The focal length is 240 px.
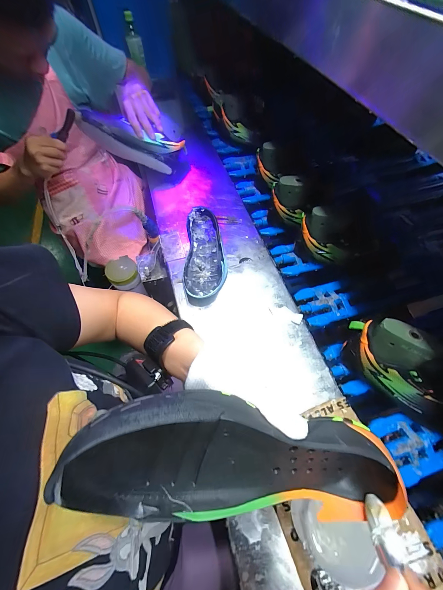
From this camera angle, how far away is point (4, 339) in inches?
6.72

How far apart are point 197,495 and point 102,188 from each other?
0.847m

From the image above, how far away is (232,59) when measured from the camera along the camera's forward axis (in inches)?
34.59

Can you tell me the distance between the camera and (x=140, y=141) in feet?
1.937

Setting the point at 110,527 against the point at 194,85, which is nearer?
the point at 110,527

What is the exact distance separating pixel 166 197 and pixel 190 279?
29.9 centimetres

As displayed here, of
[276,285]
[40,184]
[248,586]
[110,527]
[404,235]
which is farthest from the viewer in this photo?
[40,184]

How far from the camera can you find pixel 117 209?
793mm

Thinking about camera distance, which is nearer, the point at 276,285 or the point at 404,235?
the point at 276,285

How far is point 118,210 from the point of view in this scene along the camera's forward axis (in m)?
0.794

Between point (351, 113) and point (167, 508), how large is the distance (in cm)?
99.0

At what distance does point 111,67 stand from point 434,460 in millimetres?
1131

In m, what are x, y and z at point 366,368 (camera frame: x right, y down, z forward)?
(0.251, 0.128, 0.408)

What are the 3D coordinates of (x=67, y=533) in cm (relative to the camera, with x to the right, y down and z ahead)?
(-9.9, 15.4, 15.2)

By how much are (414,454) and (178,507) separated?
417 mm

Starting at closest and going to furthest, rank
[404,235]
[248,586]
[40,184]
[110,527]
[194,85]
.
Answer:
1. [110,527]
2. [248,586]
3. [404,235]
4. [40,184]
5. [194,85]

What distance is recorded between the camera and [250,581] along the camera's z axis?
294 millimetres

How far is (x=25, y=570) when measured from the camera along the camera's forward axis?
13.2cm

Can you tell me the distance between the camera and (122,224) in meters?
0.804

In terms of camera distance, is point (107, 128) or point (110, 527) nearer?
point (110, 527)

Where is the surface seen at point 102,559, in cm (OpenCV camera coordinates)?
(-8.2, 18.2, 16.3)

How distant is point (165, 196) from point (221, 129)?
0.414 meters

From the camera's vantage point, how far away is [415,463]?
15.03 inches
